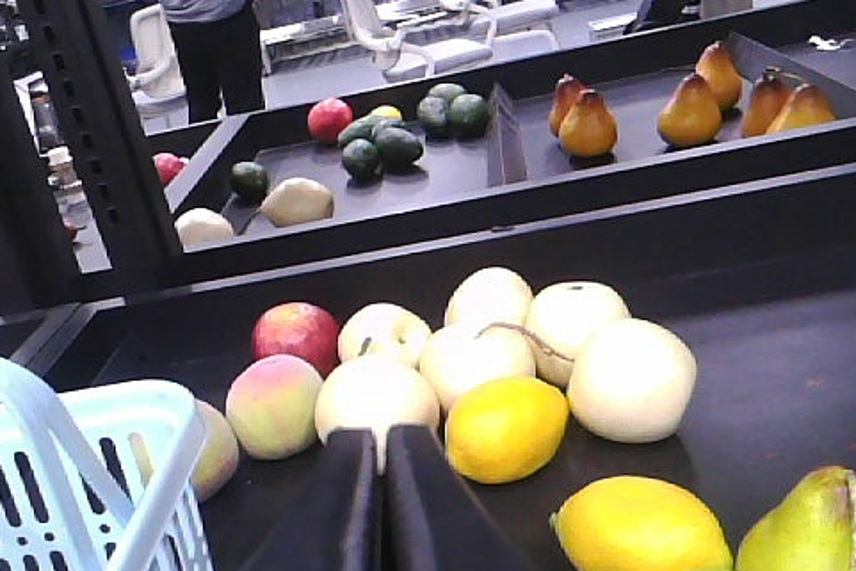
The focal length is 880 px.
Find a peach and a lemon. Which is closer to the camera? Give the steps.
Peach: pixel (274, 408), depth ≈ 63.9 cm
Lemon: pixel (506, 429), depth ≈ 55.4 cm
Compare the depths: 55.4 < 63.9
Answer: lemon
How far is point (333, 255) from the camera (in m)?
0.919
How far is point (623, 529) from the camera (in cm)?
44.0
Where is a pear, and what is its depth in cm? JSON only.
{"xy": [823, 548], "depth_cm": 38.2}
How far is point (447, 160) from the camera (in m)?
1.307
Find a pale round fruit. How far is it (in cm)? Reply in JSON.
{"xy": [378, 395], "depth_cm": 58.7}
